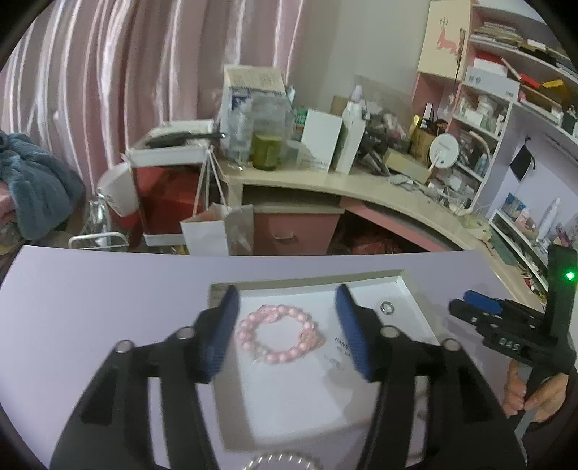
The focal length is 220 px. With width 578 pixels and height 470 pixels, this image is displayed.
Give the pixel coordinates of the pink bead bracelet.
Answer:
(278, 334)

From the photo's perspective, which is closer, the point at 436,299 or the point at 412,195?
the point at 436,299

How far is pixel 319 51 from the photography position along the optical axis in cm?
67.6

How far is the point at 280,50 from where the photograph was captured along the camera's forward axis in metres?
0.621

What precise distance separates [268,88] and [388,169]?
54.4cm

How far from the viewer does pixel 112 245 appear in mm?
546

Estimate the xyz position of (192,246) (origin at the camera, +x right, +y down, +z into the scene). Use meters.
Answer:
(-0.248, 0.027, 0.538)

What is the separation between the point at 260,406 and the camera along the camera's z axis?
169 millimetres

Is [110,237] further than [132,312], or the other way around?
[110,237]

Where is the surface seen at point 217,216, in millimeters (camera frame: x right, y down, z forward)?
(-179, -50, 543)

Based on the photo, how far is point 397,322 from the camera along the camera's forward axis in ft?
0.898

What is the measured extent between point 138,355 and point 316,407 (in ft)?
0.626

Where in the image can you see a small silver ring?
[388, 308]

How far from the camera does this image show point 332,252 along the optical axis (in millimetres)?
998

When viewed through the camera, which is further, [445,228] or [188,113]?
[188,113]

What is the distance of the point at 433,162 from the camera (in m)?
0.806

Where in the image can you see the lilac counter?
(90,289)

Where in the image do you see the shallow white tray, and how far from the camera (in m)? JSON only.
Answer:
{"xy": [325, 397], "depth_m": 0.185}

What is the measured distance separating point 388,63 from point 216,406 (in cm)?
127.7

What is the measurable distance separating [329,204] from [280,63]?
1.897ft

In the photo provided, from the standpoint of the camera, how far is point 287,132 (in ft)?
2.008
